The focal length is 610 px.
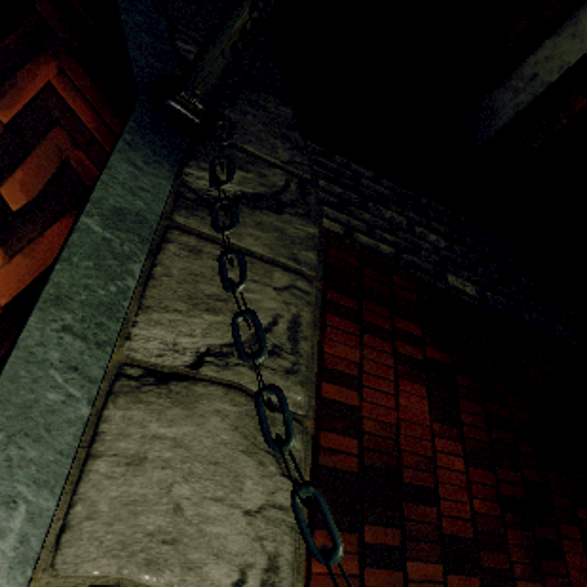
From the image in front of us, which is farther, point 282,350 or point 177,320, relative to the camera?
point 282,350

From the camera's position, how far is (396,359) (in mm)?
2613

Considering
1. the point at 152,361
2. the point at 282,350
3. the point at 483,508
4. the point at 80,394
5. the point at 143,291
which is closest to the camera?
the point at 80,394

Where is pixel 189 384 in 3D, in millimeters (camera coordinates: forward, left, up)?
(1877, 308, -278)

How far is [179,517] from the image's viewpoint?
5.32 feet

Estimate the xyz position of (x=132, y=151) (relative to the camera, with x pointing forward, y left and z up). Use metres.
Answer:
(2.30, 0.58, 0.52)

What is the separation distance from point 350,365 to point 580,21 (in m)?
3.42

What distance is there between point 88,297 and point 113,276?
12 cm

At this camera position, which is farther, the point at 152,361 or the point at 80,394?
the point at 152,361

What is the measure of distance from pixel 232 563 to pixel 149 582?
237mm

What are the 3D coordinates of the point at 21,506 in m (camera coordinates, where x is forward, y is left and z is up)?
(1.42, 0.60, -0.48)

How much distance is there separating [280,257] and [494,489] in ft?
4.40

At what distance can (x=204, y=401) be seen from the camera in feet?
6.15

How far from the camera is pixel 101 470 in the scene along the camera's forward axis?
5.17ft

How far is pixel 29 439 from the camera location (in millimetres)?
1507

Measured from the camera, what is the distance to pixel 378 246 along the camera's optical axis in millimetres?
3010

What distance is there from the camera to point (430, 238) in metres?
3.40

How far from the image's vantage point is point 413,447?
2.35 meters

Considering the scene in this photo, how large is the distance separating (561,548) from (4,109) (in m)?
2.86

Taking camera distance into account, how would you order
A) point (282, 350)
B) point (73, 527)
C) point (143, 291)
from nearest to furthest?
point (73, 527), point (143, 291), point (282, 350)

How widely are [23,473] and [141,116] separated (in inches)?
58.0

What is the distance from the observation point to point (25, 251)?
2.01 metres

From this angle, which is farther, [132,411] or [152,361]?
[152,361]
